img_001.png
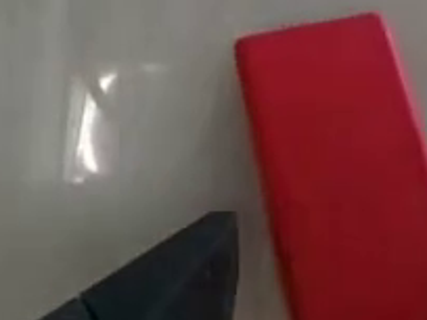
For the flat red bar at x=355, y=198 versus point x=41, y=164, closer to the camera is the flat red bar at x=355, y=198.
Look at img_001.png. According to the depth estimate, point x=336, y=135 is 11cm from the camera.
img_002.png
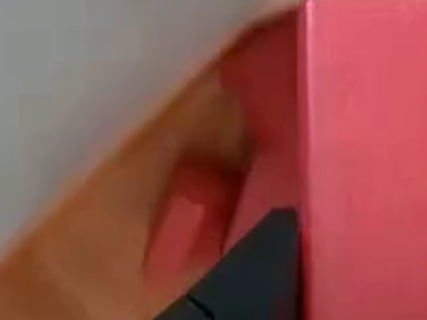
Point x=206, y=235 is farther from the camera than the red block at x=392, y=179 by 12cm.
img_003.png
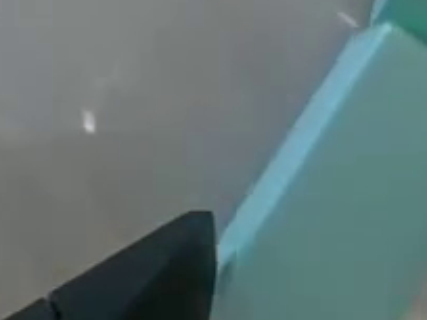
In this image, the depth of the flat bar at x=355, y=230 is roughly 12cm.
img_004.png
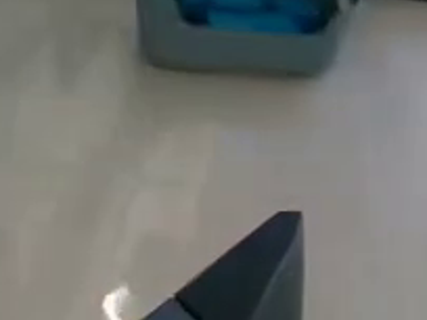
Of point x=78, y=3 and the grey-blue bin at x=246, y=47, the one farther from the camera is point x=78, y=3.
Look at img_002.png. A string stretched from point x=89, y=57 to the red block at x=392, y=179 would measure 14cm.
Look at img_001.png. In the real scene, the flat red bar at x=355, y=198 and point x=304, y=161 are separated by 1cm, point to point.
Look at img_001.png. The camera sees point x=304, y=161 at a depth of 11cm.
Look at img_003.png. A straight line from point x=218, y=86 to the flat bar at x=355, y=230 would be 5cm long.
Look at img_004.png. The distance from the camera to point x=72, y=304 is 32cm.
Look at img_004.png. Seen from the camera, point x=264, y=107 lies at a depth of 45cm.
